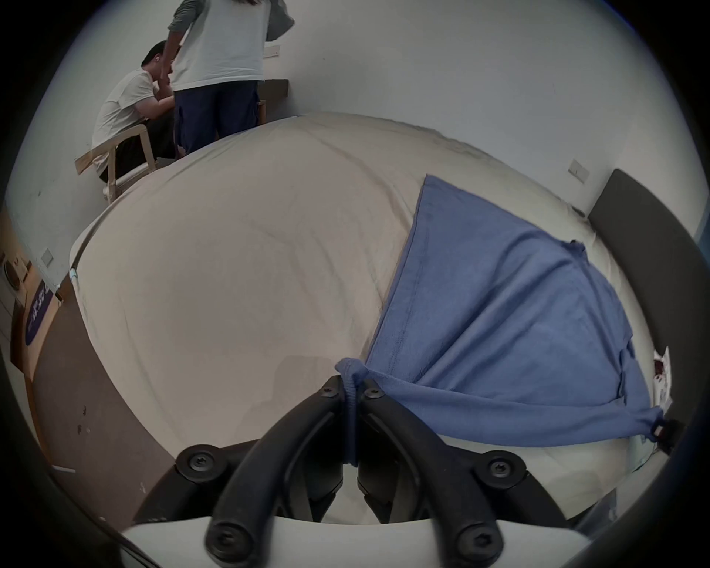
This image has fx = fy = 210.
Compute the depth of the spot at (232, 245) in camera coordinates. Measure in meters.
0.218 meters
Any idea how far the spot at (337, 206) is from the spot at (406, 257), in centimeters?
12.8 centimeters
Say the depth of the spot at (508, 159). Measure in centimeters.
90.2 centimeters
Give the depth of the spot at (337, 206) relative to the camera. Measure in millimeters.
285 millimeters
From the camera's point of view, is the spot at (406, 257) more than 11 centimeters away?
yep
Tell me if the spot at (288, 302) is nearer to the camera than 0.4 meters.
yep
